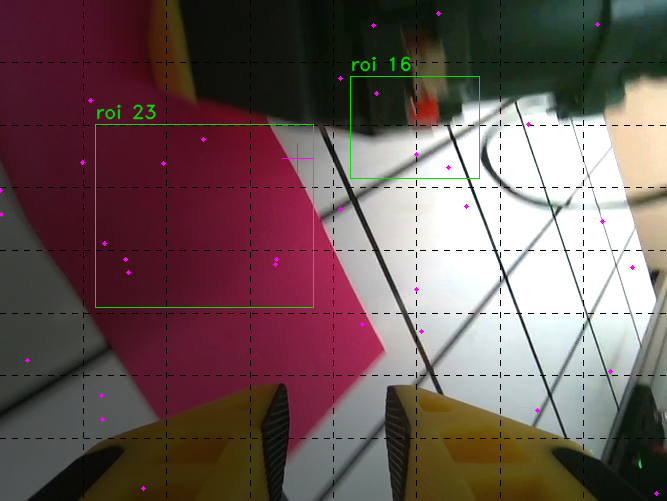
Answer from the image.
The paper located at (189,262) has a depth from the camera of 14.7 cm.
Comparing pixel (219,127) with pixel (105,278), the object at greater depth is pixel (219,127).
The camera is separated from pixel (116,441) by 6.5 cm.
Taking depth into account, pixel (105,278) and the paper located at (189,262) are 2.7 cm apart.
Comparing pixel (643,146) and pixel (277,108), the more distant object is pixel (643,146).
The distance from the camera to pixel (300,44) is 10.2 cm.
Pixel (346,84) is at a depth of 10.6 cm.
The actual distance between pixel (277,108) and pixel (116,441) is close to 8.3 cm.
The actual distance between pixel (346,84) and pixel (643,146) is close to 56.4 cm.
